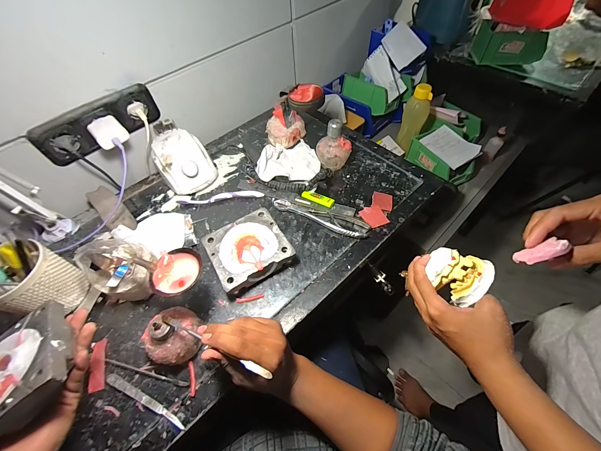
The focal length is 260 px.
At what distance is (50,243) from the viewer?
0.515 metres

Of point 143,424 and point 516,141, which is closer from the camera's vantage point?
point 143,424

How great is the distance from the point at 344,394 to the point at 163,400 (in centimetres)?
24.9

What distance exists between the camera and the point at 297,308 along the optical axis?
42.7cm

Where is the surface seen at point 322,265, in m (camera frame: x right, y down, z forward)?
(0.039, 0.072, 0.467)

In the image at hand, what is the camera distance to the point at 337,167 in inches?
22.93

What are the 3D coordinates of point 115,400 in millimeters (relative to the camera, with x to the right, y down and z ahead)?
(-255, 241, 360)

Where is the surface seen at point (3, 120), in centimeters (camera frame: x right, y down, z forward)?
(-43.6, -15.4, 38.4)

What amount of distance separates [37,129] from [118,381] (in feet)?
1.418

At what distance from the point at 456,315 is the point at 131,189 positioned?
0.660 meters

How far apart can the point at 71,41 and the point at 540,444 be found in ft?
2.391

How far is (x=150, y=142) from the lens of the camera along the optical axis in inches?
22.37

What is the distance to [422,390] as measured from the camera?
948 millimetres

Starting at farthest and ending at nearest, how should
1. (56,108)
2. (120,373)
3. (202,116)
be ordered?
(202,116), (56,108), (120,373)

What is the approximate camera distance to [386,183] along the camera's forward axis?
56.5 centimetres

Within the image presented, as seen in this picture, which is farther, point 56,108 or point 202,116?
point 202,116

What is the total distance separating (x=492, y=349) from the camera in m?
0.265

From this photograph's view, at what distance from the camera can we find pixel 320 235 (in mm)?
500

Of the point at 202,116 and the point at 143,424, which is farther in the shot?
the point at 202,116

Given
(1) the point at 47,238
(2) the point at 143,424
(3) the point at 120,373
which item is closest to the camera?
(2) the point at 143,424

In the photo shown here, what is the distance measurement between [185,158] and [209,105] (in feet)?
0.715

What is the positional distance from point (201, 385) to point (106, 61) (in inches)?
22.41

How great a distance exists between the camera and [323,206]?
53.3cm
